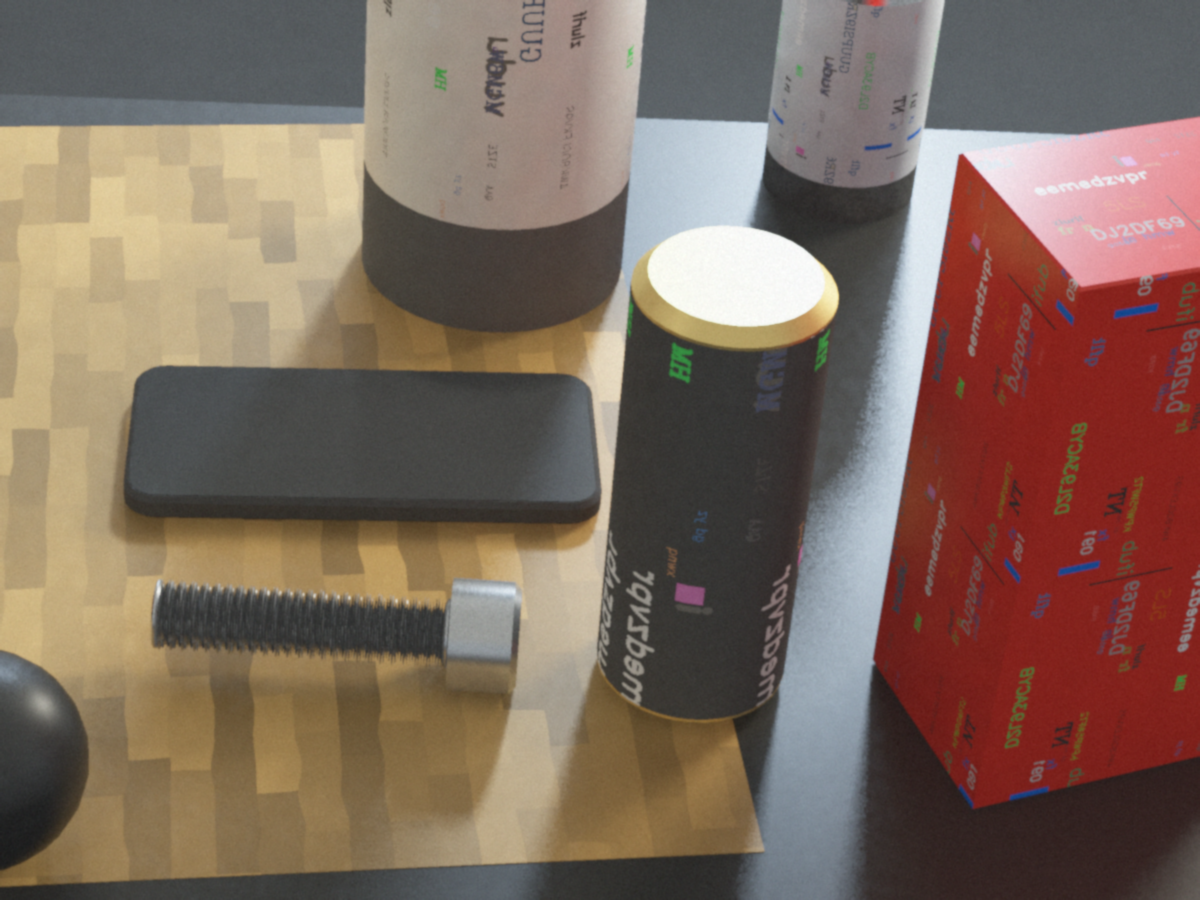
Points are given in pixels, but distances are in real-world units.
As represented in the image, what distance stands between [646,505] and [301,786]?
119 millimetres

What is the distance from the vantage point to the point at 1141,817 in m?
0.781

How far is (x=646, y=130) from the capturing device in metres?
1.048

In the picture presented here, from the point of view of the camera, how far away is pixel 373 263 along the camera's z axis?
951 millimetres

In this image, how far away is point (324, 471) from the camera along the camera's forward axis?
0.862 m

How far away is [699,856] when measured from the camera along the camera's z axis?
75.7 centimetres

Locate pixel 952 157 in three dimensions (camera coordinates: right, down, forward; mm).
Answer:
(128, -106, 1048)

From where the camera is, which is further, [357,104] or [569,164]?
[357,104]

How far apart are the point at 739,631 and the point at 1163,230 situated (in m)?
0.161

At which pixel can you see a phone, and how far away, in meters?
(362,445), 0.874 meters

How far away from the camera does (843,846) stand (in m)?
0.764

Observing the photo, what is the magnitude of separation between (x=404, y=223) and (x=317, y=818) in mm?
239

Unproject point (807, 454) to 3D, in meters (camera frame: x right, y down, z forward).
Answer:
(0.054, 0.001, 0.752)

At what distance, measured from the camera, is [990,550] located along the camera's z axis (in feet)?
2.433

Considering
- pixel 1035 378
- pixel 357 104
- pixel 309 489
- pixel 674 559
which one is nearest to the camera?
pixel 1035 378

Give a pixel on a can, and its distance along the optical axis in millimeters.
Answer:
(713, 470), 739 millimeters

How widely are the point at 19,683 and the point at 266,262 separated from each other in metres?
0.280

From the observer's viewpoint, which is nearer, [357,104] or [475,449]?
[475,449]

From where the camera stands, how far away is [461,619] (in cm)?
78.2
